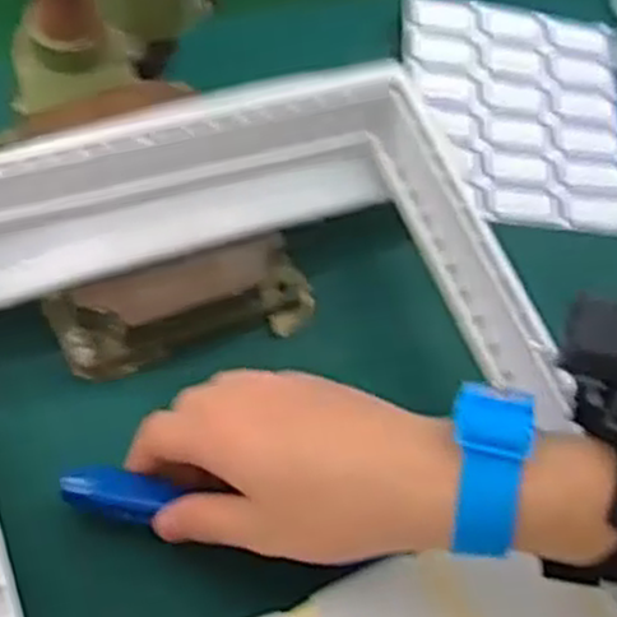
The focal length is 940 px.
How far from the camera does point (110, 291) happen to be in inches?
17.56

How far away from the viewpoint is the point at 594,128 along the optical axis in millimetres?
593

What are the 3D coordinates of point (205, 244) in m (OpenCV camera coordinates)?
(-0.052, -0.032, 0.469)

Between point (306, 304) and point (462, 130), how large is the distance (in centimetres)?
15.3

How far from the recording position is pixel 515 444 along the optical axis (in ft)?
1.078

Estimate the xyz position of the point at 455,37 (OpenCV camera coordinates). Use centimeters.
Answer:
(8.3, -15.7, 59.8)

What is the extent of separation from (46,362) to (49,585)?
12.1cm

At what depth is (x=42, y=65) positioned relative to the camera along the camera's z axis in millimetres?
496

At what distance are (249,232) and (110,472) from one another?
0.143m

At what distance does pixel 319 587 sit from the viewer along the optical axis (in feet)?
1.258

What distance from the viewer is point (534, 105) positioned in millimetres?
591

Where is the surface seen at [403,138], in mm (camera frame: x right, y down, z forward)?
(44, -81, 483)

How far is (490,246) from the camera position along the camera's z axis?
453 mm

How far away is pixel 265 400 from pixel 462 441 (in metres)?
0.083

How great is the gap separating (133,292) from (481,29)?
28.7cm

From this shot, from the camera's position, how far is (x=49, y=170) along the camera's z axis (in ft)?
1.424

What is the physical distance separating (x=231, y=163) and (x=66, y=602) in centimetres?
22.6

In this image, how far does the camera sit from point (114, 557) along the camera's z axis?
39.3cm
